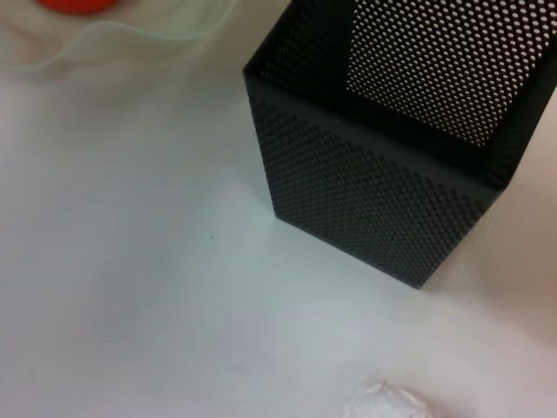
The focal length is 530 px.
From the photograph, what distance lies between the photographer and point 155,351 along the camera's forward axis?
22.1 centimetres

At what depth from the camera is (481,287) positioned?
0.725ft

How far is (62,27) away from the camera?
0.906 ft

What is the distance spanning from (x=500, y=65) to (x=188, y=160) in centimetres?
13.9

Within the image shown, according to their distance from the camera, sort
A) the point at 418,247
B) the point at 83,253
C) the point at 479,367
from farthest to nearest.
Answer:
1. the point at 83,253
2. the point at 479,367
3. the point at 418,247

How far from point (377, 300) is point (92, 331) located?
12.1 cm

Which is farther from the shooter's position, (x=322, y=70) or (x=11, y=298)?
(x=11, y=298)

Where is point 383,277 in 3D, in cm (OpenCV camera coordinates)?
(4.2, 2.9, 22.5)

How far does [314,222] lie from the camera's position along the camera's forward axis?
21.4cm

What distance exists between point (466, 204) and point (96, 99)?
19.8cm

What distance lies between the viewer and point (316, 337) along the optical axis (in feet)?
0.716

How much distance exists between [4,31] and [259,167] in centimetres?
15.9

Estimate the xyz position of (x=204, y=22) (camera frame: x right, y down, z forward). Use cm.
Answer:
(-4.1, -9.7, 27.5)

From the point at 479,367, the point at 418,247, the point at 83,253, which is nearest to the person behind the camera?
the point at 418,247

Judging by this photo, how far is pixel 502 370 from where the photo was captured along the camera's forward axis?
0.210m

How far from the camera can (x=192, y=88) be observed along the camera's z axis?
0.263 meters

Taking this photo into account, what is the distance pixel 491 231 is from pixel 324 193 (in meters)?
0.092

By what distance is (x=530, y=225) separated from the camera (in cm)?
22.9

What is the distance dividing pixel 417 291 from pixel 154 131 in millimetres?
143

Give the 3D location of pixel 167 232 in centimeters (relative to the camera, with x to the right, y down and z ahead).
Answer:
(-5.3, 1.0, 23.8)

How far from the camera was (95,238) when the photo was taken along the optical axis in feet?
0.785

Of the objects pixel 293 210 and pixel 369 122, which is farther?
pixel 369 122
